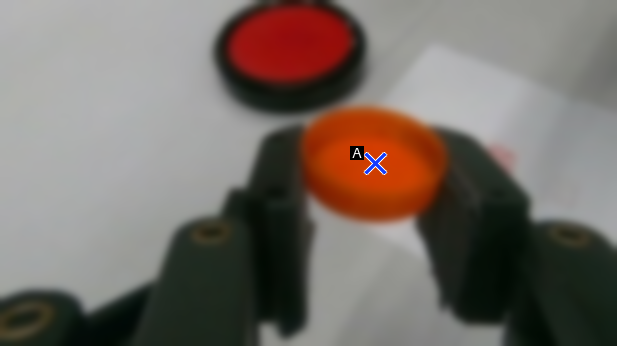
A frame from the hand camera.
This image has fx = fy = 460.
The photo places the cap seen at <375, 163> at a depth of 2.9 inches.
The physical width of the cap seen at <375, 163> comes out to 0.9 inches.
